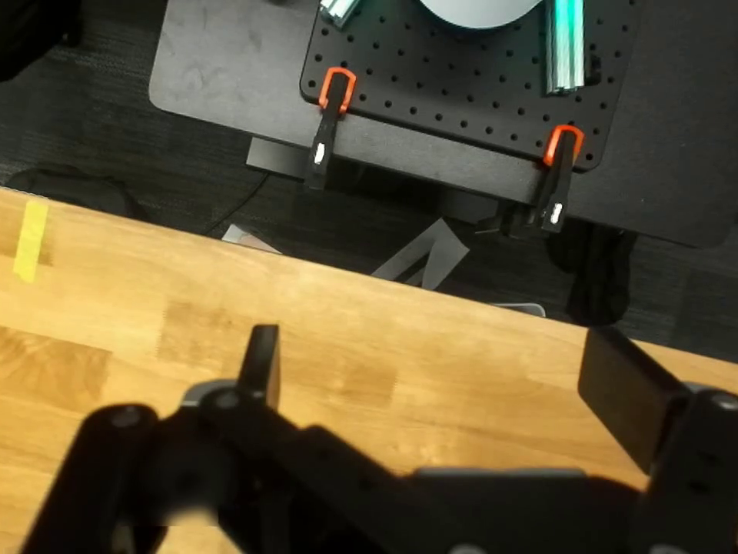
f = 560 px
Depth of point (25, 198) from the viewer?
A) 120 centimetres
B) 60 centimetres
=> B)
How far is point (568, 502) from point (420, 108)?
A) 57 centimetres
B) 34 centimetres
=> A)
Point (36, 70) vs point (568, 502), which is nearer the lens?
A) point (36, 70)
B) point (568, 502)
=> B)
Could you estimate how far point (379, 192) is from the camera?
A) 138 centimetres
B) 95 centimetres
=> A)
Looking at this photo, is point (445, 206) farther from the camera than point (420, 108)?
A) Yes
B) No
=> A)
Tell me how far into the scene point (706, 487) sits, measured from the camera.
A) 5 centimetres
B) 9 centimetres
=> B)
